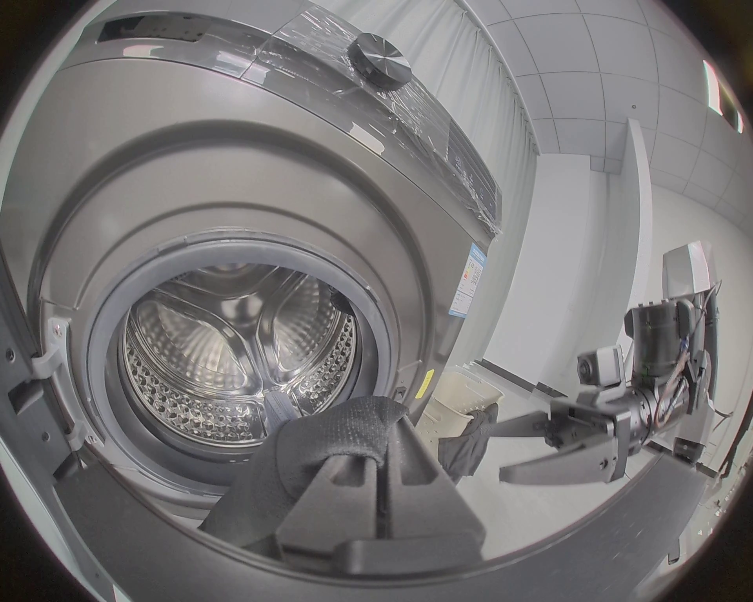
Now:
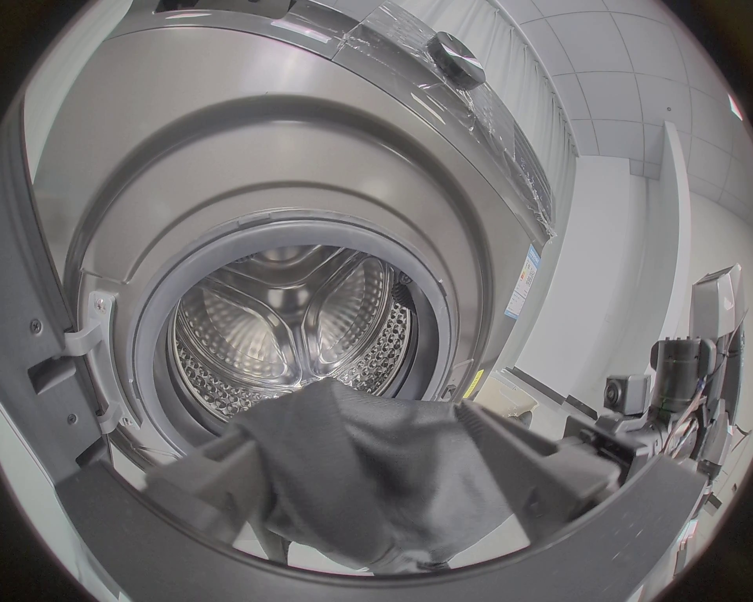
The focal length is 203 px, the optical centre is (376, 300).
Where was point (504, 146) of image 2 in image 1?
[434, 147]
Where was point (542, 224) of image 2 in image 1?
[484, 223]
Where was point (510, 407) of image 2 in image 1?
[477, 400]
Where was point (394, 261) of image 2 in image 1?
[313, 272]
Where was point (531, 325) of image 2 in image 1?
[496, 318]
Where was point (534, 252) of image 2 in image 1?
[479, 251]
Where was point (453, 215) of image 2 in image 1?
[379, 222]
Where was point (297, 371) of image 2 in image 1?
[257, 381]
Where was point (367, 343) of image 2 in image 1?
[326, 348]
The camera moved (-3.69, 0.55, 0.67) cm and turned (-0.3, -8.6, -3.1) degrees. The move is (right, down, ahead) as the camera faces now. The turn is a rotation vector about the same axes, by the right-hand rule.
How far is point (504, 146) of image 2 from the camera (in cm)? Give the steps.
In image 1: (434, 147)
Lens distortion: too large to triangulate
Estimated depth ≈ 15.4 cm
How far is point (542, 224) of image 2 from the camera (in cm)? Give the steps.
In image 1: (484, 223)
Lens distortion: too large to triangulate
Estimated depth ≈ 23.8 cm
